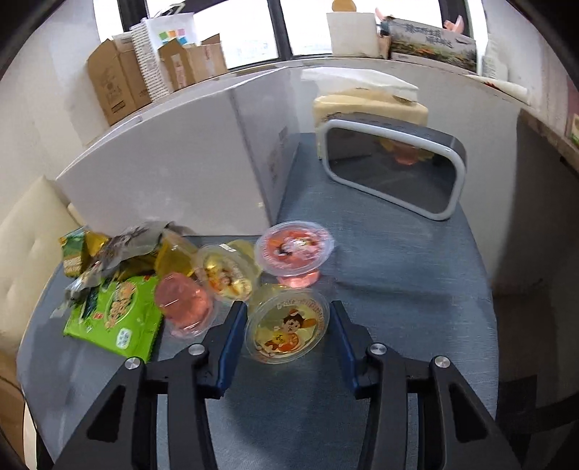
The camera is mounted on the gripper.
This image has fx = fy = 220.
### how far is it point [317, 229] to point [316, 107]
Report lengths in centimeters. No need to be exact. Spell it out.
Sixteen centimetres

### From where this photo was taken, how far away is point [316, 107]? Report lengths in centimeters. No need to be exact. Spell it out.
Twenty-one centimetres

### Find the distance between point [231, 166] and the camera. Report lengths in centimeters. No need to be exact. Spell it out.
Fourteen centimetres

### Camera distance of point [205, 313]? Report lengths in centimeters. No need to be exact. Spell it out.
Fourteen centimetres

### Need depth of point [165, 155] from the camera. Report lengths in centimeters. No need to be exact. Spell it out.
Thirteen centimetres

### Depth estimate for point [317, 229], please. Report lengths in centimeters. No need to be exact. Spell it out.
Fourteen centimetres

